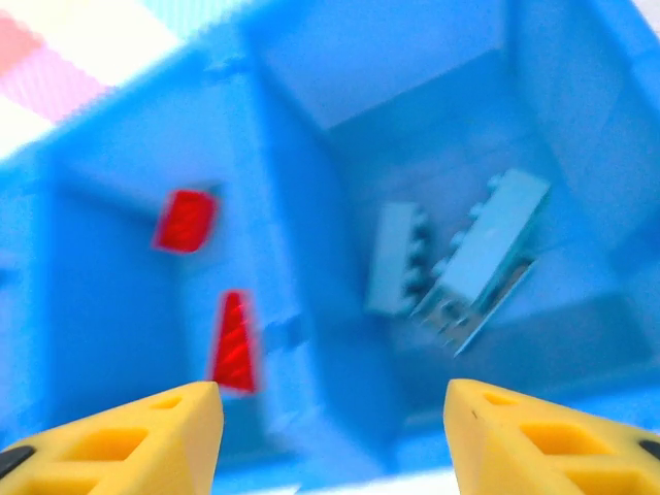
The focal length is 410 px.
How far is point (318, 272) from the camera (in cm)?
18.7
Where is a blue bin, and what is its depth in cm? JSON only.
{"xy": [285, 107], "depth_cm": 23.1}
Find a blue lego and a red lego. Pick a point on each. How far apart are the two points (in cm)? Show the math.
Blue lego: at (397, 281), depth ≈ 22.5 cm
Red lego: at (189, 216), depth ≈ 31.3 cm
Difference in the image plane ≈ 15.1 cm
Depth difference = 31.3 - 22.5 = 8.8 cm
Distance = sqrt(difference in the image plane^2 + depth difference^2) = sqrt(15.1^2 + 8.8^2) = 17.5 cm
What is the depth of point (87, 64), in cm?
38.0
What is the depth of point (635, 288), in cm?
18.7
